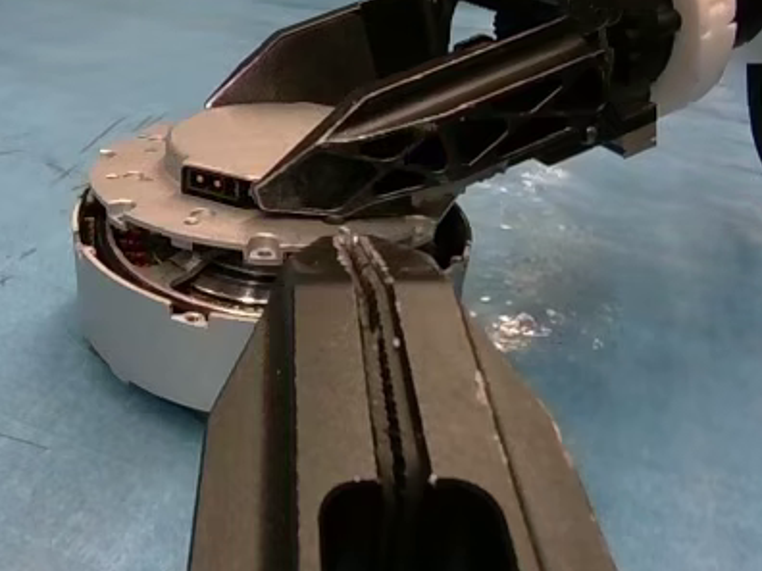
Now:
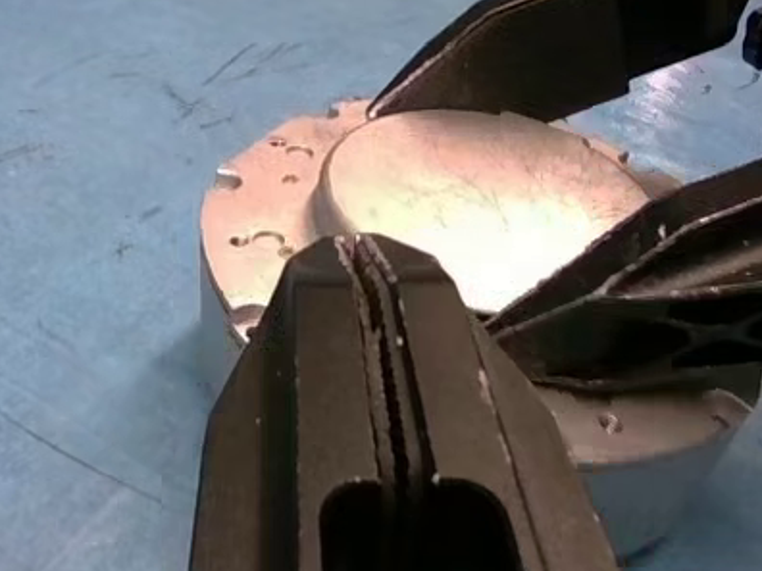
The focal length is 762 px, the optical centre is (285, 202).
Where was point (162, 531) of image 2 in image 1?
[32, 462]
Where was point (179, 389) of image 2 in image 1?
[49, 371]
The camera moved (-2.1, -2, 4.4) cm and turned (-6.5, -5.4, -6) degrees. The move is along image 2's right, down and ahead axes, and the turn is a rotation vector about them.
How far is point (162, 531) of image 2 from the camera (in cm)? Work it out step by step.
Match in image 1: (32, 462)
Lens distortion: small
Corrected for the turn = (32, 462) rotated by (6.5, 5.4, 6) degrees = (96, 341)
Parallax in y = 341 - 531 = -190 px
Pixels from centre = 341 - 202 = 139 px
Depth = (focal length * move down - pixels from centre * move ahead) / parallax = (762 * (-2) - 139 * 4.4) / (-190) = (-1524 - 611.6) / (-190) = -2135.6 / (-190) = 11.2 cm
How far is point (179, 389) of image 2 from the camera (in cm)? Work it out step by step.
Match in image 1: (49, 371)
Lens distortion: small
Corrected for the turn = (49, 371) rotated by (6.5, 5.4, 6) degrees = (118, 259)
Parallax in y = 259 - 389 = -130 px
Pixels from centre = 259 - 202 = 57 px
Depth = (focal length * move down - pixels from centre * move ahead) / parallax = (762 * (-2) - 57 * 4.4) / (-130) = (-1524 - 250.8) / (-130) = -1774.8 / (-130) = 13.7 cm
